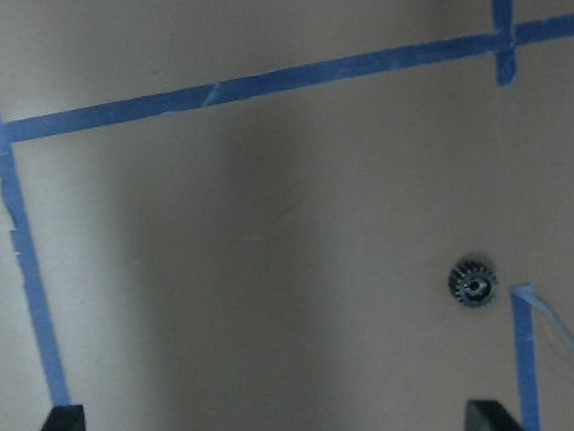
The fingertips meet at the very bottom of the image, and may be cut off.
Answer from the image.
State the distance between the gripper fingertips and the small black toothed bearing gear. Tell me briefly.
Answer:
0.190 m.
